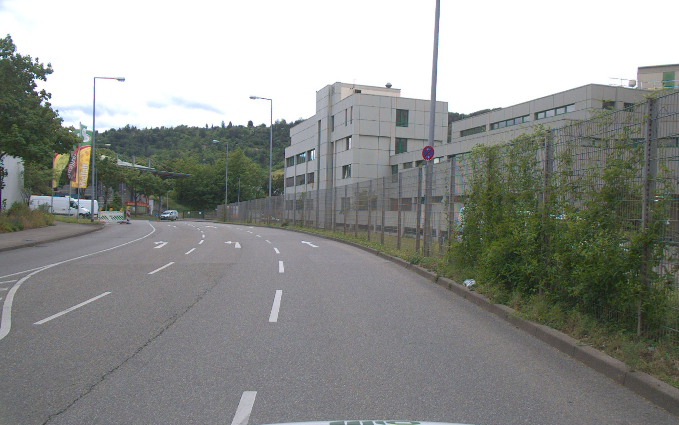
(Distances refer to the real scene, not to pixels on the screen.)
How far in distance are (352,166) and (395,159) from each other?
5.53 m

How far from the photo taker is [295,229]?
41399 millimetres

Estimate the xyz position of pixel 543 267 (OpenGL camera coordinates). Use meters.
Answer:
(2.90, -0.81, -8.36)

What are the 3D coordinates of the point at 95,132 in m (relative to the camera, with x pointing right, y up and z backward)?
(-20.08, 5.85, -45.92)

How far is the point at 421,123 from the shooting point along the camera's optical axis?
75156mm

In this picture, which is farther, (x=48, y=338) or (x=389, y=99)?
(x=389, y=99)

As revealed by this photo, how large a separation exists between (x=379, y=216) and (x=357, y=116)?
51251 mm

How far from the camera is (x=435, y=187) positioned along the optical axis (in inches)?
599

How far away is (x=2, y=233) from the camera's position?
1105 inches

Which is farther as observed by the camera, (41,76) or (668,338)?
(41,76)

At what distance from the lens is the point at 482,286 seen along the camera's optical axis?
9795mm

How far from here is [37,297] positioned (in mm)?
10120

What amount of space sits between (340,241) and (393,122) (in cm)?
4864

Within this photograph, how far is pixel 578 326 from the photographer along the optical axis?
264 inches

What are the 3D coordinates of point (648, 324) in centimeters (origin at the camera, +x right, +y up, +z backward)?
(317, -115, -597)

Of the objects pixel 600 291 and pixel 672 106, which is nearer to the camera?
pixel 672 106

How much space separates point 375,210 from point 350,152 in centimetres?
5158

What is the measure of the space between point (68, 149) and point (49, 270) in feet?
67.5

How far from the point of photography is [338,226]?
30.7m

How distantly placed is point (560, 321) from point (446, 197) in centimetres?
725

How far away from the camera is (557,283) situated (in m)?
8.11

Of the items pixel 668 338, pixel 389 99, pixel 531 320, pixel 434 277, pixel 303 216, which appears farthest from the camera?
pixel 389 99

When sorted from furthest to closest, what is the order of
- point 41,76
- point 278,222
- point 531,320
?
point 278,222 → point 41,76 → point 531,320
